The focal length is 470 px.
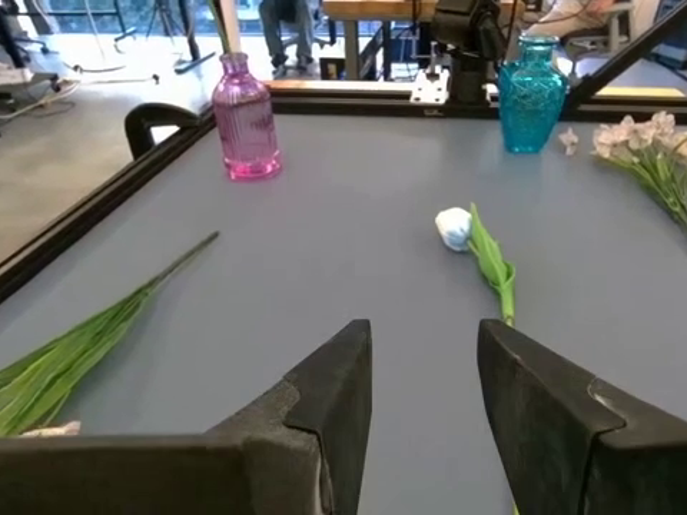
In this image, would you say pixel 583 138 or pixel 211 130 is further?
pixel 211 130

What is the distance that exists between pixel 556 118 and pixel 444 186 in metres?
0.167

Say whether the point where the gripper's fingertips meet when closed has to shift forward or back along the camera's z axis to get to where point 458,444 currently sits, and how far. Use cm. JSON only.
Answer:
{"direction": "forward", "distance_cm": 14.2}

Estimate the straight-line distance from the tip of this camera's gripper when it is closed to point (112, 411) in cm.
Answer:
24.9

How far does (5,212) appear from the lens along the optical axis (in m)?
2.353

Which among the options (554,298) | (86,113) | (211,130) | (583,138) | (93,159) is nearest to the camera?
(554,298)

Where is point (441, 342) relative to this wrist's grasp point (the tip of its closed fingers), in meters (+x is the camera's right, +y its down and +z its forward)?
(0.048, 0.038, 0.205)

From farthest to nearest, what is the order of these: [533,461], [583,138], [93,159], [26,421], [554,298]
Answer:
[93,159], [583,138], [554,298], [26,421], [533,461]

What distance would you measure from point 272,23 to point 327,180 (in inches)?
149.76

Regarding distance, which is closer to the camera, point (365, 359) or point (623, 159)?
point (365, 359)

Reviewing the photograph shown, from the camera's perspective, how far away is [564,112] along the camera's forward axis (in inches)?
24.96

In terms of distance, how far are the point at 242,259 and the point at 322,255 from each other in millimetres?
69

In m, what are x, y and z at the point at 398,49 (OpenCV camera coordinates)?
(0.388, -1.442, 3.194)

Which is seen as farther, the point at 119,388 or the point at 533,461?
the point at 119,388

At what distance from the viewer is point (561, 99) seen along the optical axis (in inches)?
20.04

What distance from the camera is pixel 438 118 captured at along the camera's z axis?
26.40 inches

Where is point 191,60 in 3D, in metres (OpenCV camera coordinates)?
(-1.407, -1.833, 4.448)

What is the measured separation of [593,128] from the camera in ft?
1.991

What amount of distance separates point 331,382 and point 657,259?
398mm

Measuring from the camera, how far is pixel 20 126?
3.385 m

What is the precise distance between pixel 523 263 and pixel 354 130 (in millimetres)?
350

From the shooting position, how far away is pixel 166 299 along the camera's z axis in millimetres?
372

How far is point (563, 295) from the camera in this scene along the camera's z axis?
34.1 centimetres

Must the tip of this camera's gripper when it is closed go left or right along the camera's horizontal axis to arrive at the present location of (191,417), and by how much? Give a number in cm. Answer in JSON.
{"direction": "left", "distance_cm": 10.9}

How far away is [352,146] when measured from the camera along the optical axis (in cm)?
60.2

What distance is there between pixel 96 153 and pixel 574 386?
3.282 m

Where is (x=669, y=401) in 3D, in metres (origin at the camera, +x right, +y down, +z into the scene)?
(0.195, 0.086, 0.259)
